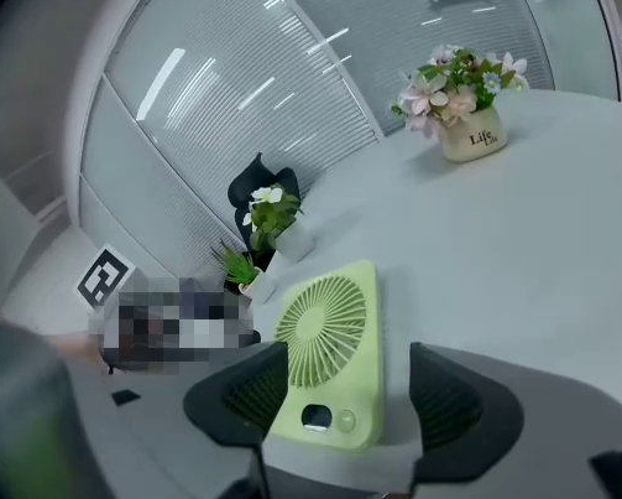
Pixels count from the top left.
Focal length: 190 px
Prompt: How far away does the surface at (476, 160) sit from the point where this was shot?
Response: Around 22.2 cm.

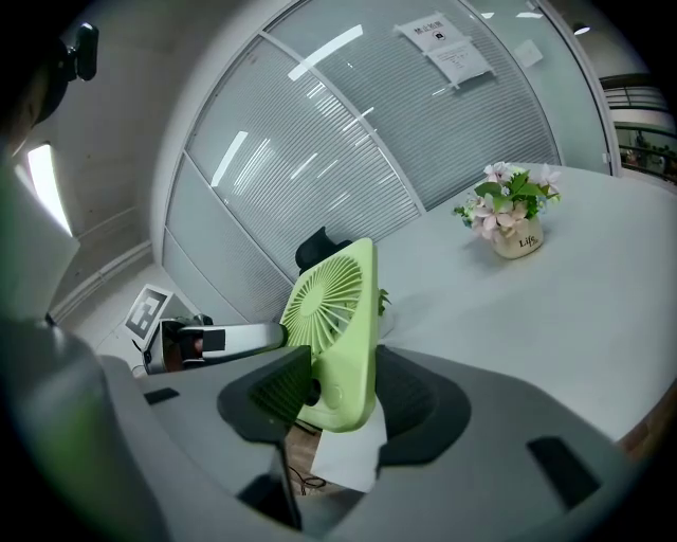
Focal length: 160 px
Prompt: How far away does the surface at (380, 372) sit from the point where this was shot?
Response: Around 9.5 cm.

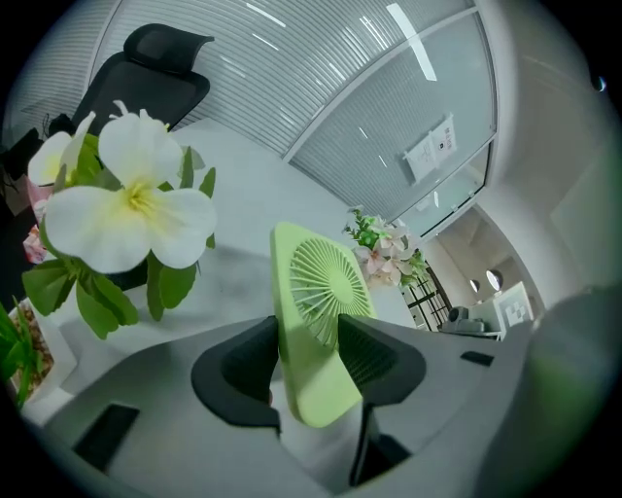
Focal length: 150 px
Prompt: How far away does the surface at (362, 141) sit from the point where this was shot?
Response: Around 64.8 cm.

